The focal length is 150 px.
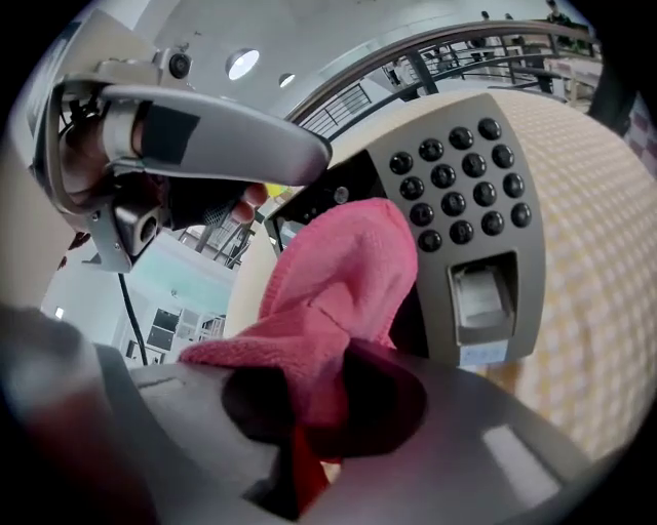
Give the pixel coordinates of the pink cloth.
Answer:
(344,266)

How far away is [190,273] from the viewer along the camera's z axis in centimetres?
138.0

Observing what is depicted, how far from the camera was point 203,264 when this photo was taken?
1.447 metres
